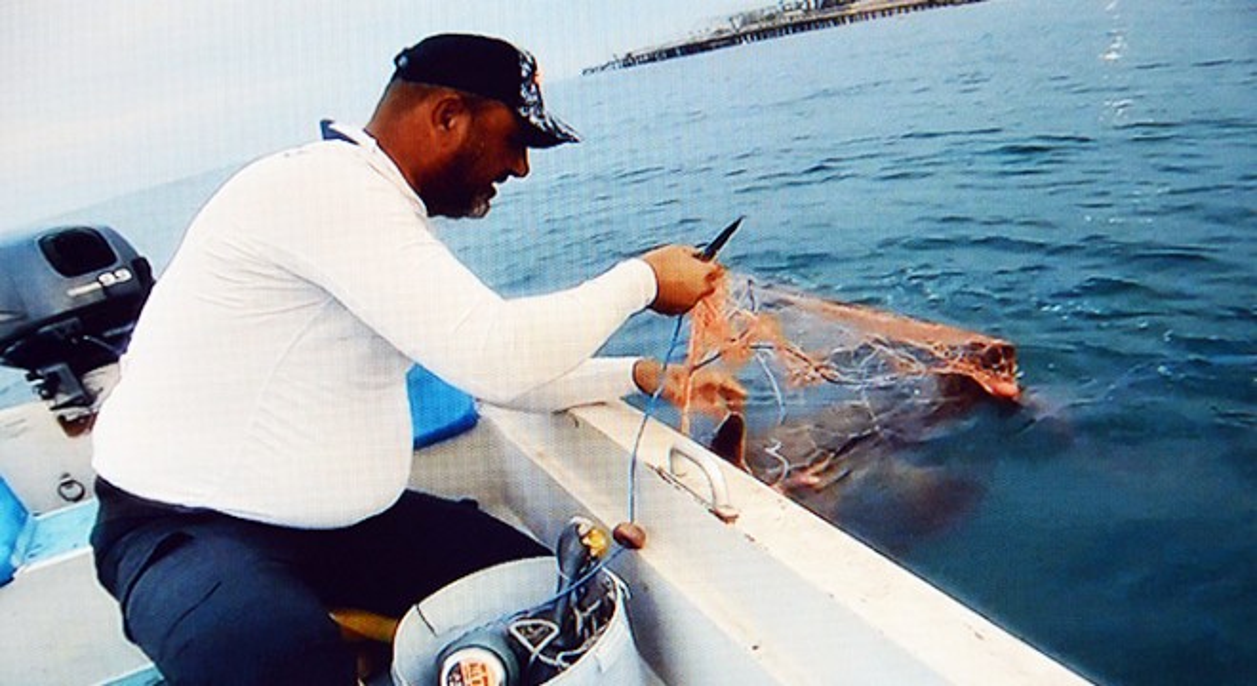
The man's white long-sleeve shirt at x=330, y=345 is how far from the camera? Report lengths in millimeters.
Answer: 1478 mm
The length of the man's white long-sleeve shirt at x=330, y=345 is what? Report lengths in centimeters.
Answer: 68.3 cm
